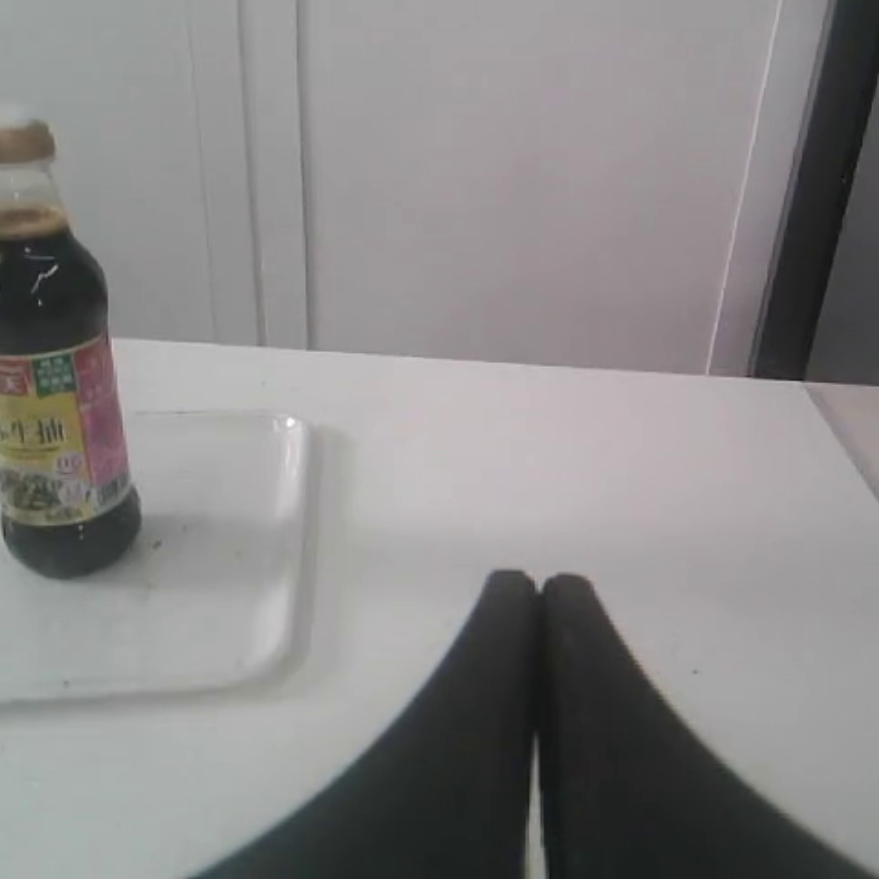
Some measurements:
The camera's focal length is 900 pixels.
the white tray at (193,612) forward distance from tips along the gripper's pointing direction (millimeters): 305
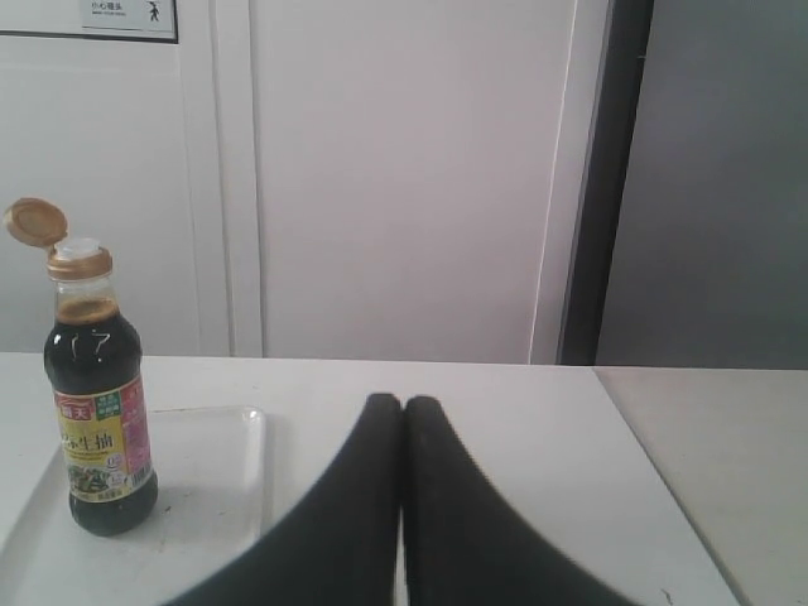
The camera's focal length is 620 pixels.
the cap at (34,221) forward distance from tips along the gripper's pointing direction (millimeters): 328
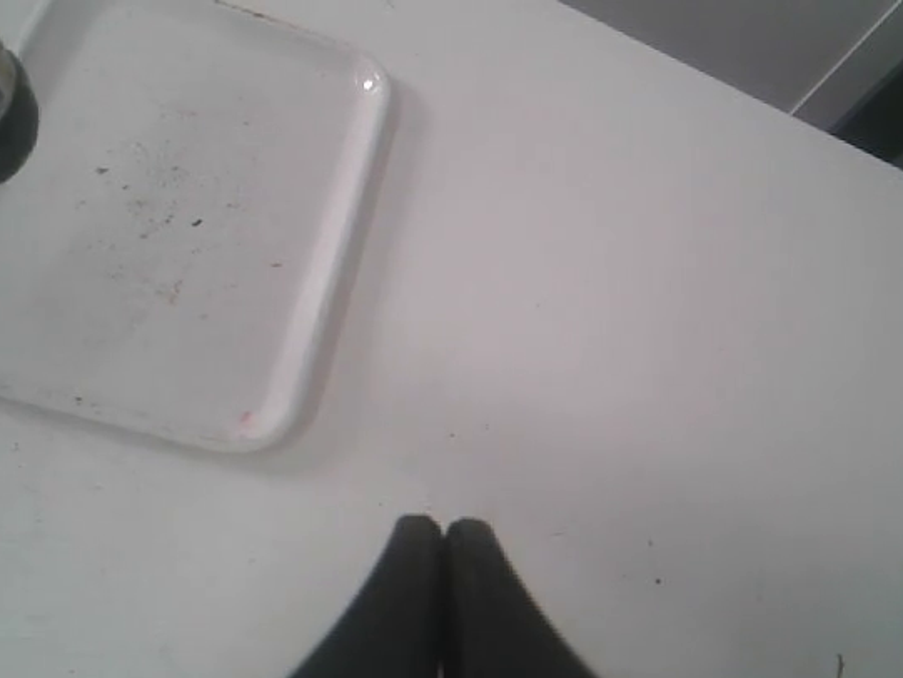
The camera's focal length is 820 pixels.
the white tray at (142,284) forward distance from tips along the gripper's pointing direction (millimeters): 308
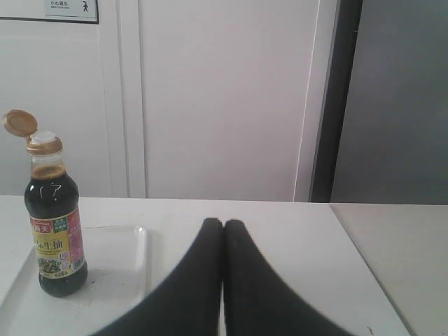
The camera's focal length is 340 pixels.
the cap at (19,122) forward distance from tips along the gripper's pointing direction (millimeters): 328
